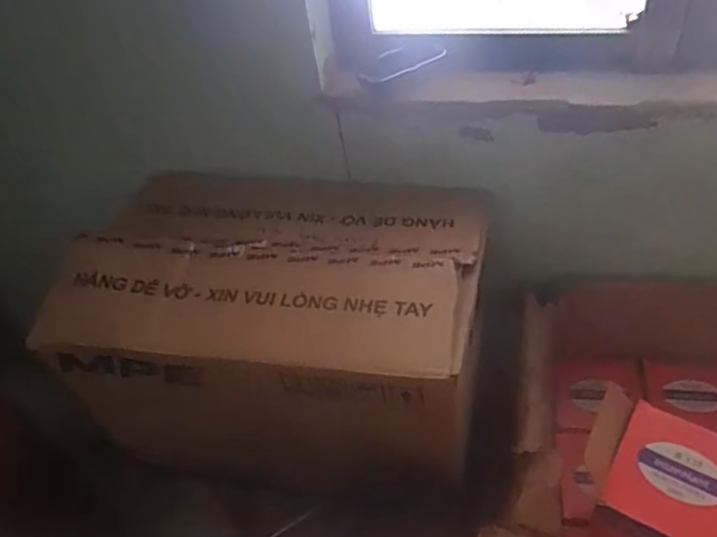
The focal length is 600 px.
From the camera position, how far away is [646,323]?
0.84 meters

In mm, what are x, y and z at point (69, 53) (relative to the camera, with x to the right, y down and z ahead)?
(-389, -290, 830)

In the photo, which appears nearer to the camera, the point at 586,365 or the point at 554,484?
the point at 554,484

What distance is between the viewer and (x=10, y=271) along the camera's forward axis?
3.969ft

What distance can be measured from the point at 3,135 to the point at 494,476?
957mm

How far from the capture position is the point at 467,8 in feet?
2.39

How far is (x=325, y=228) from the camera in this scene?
2.447 ft

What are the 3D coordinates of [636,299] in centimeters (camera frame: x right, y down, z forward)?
(38.4, 4.2, 81.9)

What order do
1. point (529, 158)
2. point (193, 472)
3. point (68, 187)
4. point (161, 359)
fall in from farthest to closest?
point (68, 187) → point (193, 472) → point (529, 158) → point (161, 359)

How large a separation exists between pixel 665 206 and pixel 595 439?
1.029ft

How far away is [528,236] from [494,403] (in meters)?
0.27

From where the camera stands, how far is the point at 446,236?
0.70 metres

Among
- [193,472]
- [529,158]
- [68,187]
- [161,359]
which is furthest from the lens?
[68,187]

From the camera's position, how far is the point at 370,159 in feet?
2.62

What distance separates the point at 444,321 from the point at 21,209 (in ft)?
2.90

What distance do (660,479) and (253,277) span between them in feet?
1.54

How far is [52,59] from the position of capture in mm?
853

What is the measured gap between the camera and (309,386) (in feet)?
2.04

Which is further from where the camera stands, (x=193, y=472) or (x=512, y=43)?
(x=193, y=472)

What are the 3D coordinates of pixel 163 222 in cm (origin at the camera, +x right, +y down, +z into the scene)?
(-24.9, -5.8, 78.2)

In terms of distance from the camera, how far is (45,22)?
0.79m

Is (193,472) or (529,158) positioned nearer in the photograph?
(529,158)

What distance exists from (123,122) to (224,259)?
373 millimetres
